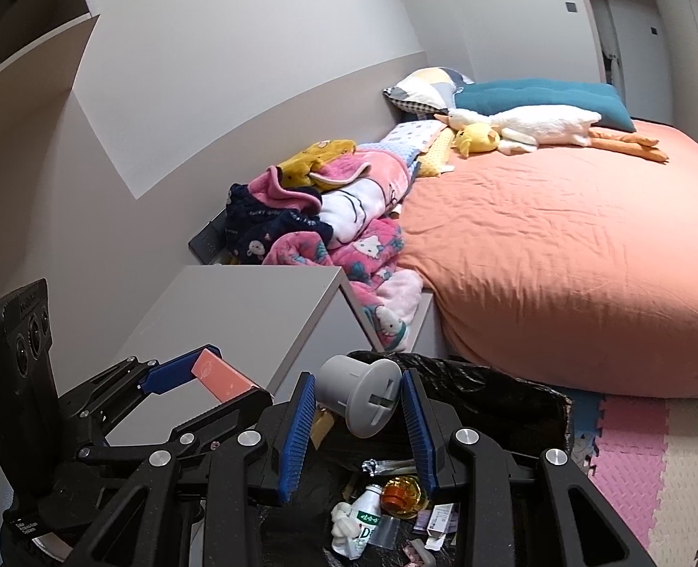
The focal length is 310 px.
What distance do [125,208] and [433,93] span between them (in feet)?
5.22

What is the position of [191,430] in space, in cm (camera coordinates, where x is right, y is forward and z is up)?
(-6.9, 10.9, -6.3)

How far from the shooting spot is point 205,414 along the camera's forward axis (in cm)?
11.7

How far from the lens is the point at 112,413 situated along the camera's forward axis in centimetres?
12.7

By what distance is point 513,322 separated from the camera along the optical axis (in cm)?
67.9

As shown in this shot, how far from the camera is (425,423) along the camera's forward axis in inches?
3.17

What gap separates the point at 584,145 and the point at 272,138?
1289mm

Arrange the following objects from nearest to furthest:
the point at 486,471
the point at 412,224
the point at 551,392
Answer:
the point at 486,471 → the point at 551,392 → the point at 412,224

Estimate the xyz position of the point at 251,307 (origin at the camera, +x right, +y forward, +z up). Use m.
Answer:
(-0.147, 0.441, -0.034)

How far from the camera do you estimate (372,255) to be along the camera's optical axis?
0.74 meters

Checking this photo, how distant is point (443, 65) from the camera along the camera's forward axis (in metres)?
2.05

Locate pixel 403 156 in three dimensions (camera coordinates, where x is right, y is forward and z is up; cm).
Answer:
(21.0, 110.4, 49.9)

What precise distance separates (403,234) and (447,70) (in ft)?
4.82

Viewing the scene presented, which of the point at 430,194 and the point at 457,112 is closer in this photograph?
the point at 430,194

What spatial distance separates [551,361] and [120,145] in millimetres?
1217

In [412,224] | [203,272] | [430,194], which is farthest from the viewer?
[430,194]

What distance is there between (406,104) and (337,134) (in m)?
0.63

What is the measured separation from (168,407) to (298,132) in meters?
0.96

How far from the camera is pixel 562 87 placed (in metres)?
1.15

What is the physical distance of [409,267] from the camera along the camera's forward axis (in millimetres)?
799

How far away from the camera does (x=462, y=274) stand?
28.78 inches

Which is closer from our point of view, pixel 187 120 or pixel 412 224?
pixel 187 120
